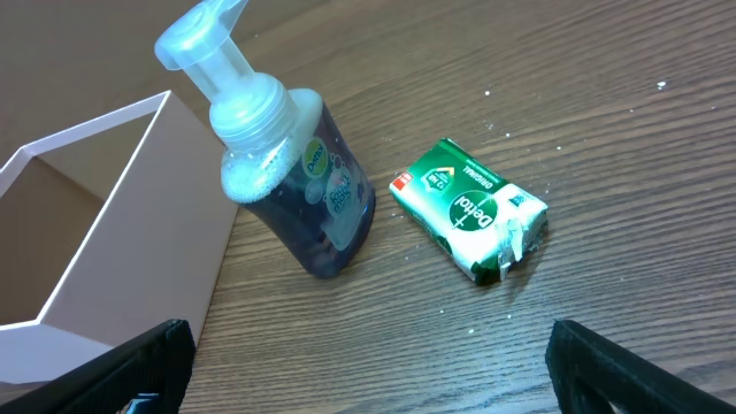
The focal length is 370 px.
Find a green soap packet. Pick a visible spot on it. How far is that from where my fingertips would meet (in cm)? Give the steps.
Where the fingertips would meet: at (363, 342), depth ≈ 9.5 cm
Green soap packet: at (478, 214), depth ≈ 20.9 cm
Ahead = object depth − fingertip depth = 20.9 − 9.5 = 11.4 cm
Right of the fingertips ≈ 6.4 cm
Down from the fingertips ≈ -3.0 cm
Total distance = √(ahead² + right² + down²) = √(11.4² + 6.4² + (-3.0)²) = 13.4 cm
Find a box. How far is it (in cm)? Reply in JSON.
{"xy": [119, 211], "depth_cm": 21.7}
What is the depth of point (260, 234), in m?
0.307
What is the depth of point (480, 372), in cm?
18.8
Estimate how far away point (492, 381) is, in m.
0.183
